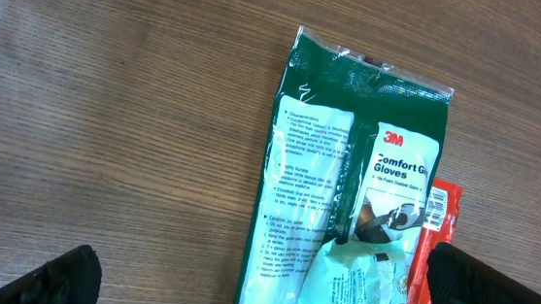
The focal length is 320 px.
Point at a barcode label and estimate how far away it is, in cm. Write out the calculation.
Position in the image: (437, 197)
Edge pixels: (432, 230), (440, 190)
Apparent size = √((440 - 432)² + (230 - 190)²) = 41 px
True size ≈ 3.1 cm
Distance = focal length · true size / apparent size = 320 · 3.1 / 41 = 24.2 cm
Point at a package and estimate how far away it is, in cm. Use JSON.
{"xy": [357, 127], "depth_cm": 21.2}
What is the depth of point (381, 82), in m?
0.222
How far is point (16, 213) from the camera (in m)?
0.174
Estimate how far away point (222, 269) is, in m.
0.205
